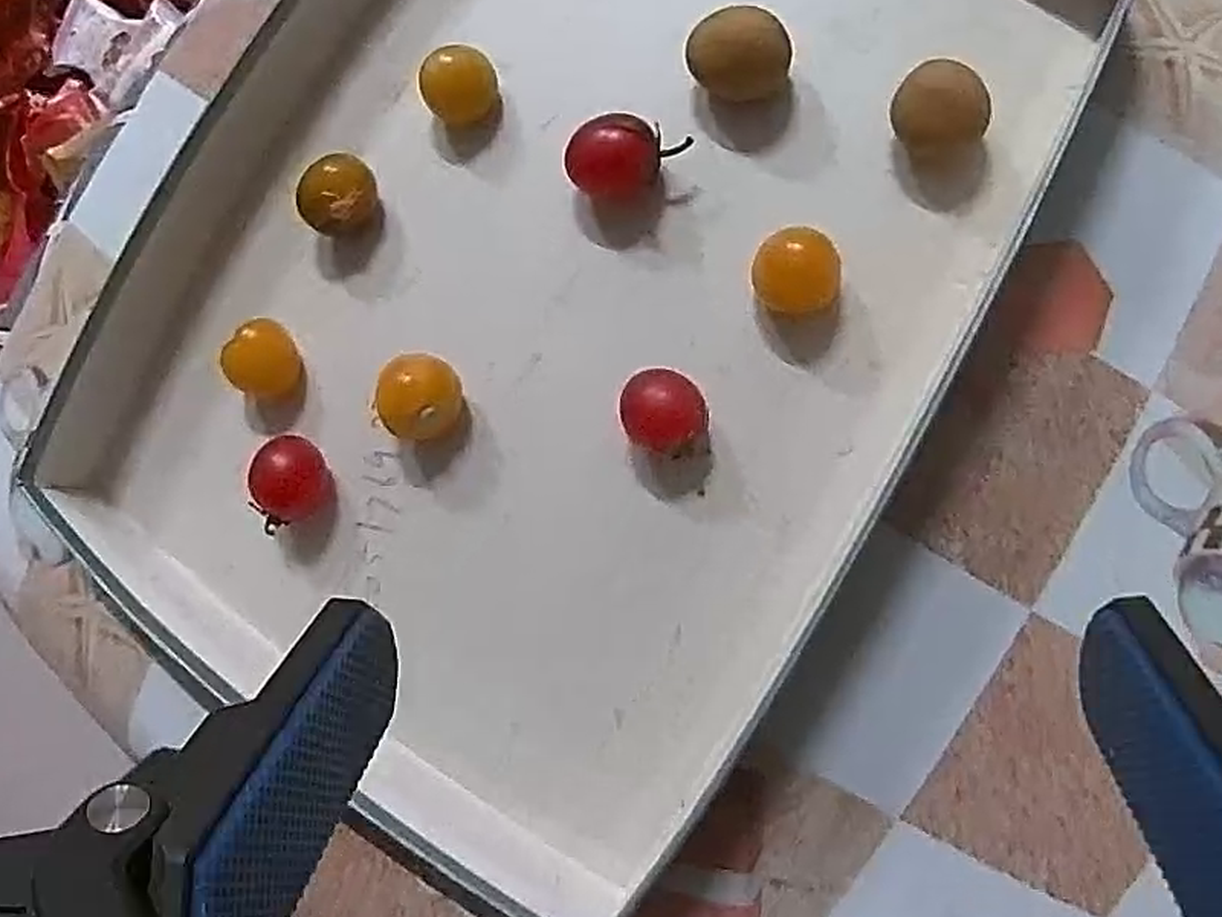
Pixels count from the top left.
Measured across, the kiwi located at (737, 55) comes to 1.1 in.
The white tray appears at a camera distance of 8.8 in.
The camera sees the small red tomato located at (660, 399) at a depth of 8.5 in.
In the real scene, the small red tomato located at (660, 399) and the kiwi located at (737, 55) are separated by 3.4 in, point to point.
